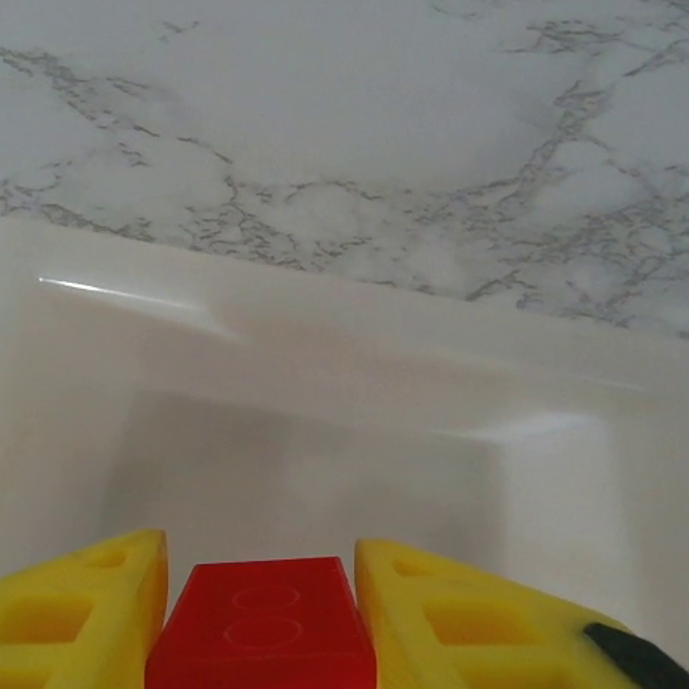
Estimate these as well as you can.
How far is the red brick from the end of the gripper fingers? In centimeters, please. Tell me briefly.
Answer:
approx 1.5 cm
